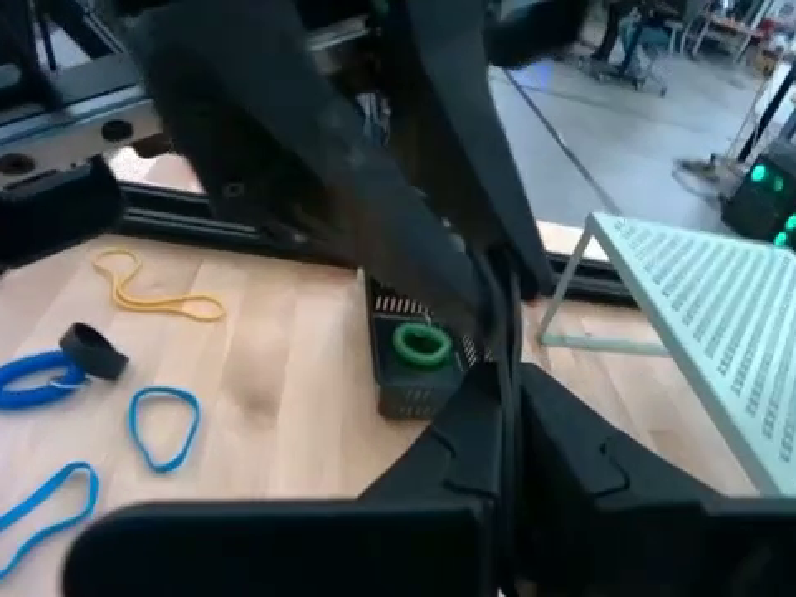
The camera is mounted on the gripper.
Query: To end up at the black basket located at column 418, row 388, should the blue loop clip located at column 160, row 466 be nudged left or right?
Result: Right
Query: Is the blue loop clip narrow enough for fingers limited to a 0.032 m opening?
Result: No
